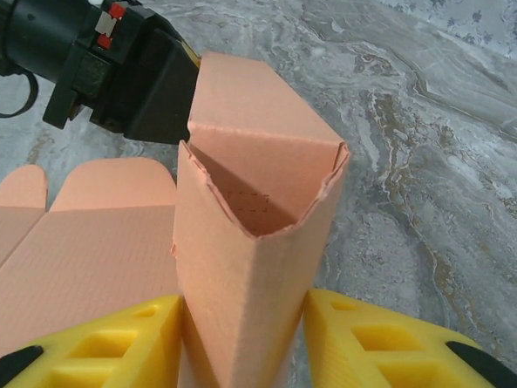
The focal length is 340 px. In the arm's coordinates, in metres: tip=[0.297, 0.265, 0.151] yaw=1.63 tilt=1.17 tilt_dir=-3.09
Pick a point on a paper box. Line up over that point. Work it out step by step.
Paper box: at (247, 257)
Going straight down, the gripper lands at: (243, 308)
Gap right in the image ≈ 0.001 m
Gap up in the image ≈ -0.006 m (measured in the arm's xy plane; from this camera angle, the point appears above the landing spot)
Image right, in the arm's axes = (cos(yaw), sin(yaw)) = (cos(1.63), sin(1.63)) = (-0.059, 0.998)
Image up, in the arm's axes = (-sin(yaw), cos(yaw)) = (-0.998, -0.059)
Move = gap right × image right + gap up × image up = 0.001 × (-0.059, 0.998) + (-0.006) × (-0.998, -0.059) = (0.006, 0.001) m
Target = tip + move = (0.297, 0.265) + (0.006, 0.001) = (0.303, 0.266) m
Length of the move = √(0.006² + 0.001²) = 0.006 m
Lined up to begin with (within 0.02 m)? 0.006 < 0.02, so yes
